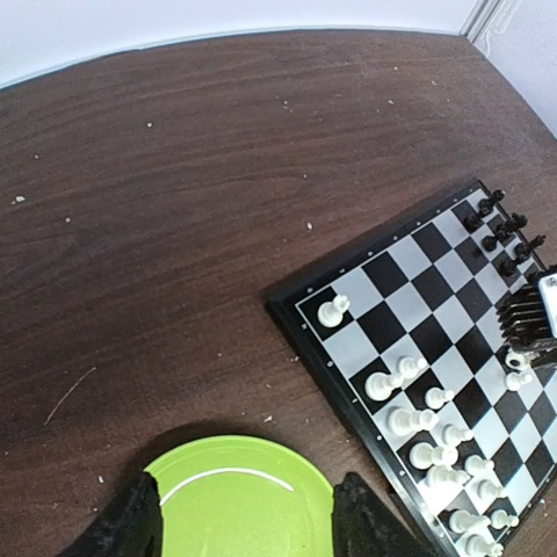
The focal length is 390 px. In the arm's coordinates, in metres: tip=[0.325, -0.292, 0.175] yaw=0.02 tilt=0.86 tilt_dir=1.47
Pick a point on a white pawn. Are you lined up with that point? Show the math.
White pawn: pixel (332, 312)
Where the gripper would land if it went straight down: (214, 471)
Offset right in the picture ≈ 0.078 m
Offset up in the picture ≈ 0.106 m
Picture right, in the arm's axes = (cos(yaw), sin(yaw)) = (cos(0.02), sin(0.02)) = (1.000, 0.020)
Picture up, in the arm's axes = (-sin(yaw), cos(yaw)) = (-0.020, 1.000)
Move = offset right × picture right + offset up × picture up = 0.078 × (1.000, 0.020) + 0.106 × (-0.020, 1.000) = (0.076, 0.108) m
Goal = tip + move = (0.325, -0.292) + (0.076, 0.108) = (0.401, -0.184) m
Length of the move = √(0.076² + 0.108²) = 0.132 m
Lined up (within 0.02 m)? 0.132 ≥ 0.02, so no
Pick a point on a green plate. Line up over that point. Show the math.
Green plate: pixel (239, 496)
Where the gripper would land if it went straight down: (214, 471)
Offset right in the picture ≈ 0.017 m
Offset up in the picture ≈ -0.017 m
Picture right, in the arm's axes = (cos(yaw), sin(yaw)) = (cos(0.02), sin(0.02)) = (1.000, 0.020)
Picture up, in the arm's axes = (-sin(yaw), cos(yaw)) = (-0.020, 1.000)
Move = offset right × picture right + offset up × picture up = 0.017 × (1.000, 0.020) + (-0.017) × (-0.020, 1.000) = (0.017, -0.017) m
Goal = tip + move = (0.325, -0.292) + (0.017, -0.017) = (0.342, -0.309) m
Length of the move = √(0.017² + (-0.017)²) = 0.024 m
Already lined up (within 0.02 m)? 0.024 ≥ 0.02, so no
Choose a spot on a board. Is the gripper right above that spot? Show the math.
Board: pixel (425, 290)
Where the gripper would land if it went straight down: (214, 471)
Offset right in the picture ≈ 0.165 m
Offset up in the picture ≈ 0.132 m
Picture right, in the arm's axes = (cos(yaw), sin(yaw)) = (cos(0.02), sin(0.02)) = (1.000, 0.020)
Picture up, in the arm's axes = (-sin(yaw), cos(yaw)) = (-0.020, 1.000)
Move = offset right × picture right + offset up × picture up = 0.165 × (1.000, 0.020) + 0.132 × (-0.020, 1.000) = (0.162, 0.135) m
Goal = tip + move = (0.325, -0.292) + (0.162, 0.135) = (0.487, -0.157) m
Length of the move = √(0.162² + 0.135²) = 0.211 m
Lined up (within 0.02 m)? 0.211 ≥ 0.02, so no
